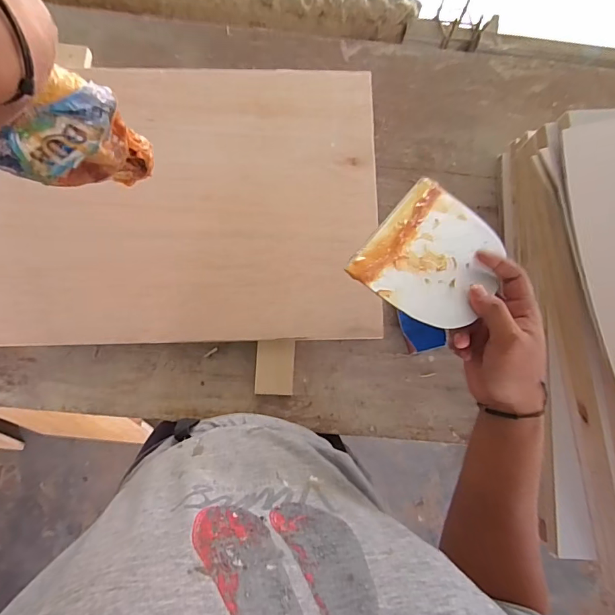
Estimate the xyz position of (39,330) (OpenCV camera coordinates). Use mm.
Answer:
(-346, 30, 544)

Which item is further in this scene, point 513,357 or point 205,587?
point 513,357

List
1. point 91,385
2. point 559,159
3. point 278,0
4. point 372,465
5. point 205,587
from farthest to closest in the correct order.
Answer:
point 372,465 > point 278,0 > point 91,385 > point 559,159 > point 205,587

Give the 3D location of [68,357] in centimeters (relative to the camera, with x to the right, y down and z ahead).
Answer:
(-32.4, 6.8, 57.2)

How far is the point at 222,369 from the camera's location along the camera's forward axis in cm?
57.8

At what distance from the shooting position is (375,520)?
305mm

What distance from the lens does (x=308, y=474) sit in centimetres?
36.5

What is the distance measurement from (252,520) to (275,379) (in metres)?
0.29

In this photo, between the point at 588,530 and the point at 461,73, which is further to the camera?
the point at 461,73

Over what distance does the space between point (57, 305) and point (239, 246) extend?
25.1cm

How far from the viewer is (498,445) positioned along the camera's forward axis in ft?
1.25

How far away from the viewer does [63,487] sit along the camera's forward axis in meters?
1.29

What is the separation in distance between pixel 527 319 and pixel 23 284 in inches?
23.45

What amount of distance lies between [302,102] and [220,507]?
1.748ft

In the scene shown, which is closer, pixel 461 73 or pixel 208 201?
pixel 208 201

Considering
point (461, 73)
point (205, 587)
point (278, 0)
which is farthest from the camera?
point (278, 0)

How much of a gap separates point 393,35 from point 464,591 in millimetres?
1103

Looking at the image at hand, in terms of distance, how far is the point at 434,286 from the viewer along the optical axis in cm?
37.8

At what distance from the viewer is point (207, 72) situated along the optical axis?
60.3cm

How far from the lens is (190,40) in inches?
25.59

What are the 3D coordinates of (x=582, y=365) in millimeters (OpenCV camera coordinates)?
(304, 64, 466)

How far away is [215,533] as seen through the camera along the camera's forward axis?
0.25 meters

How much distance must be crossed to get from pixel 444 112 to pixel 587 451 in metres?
0.51
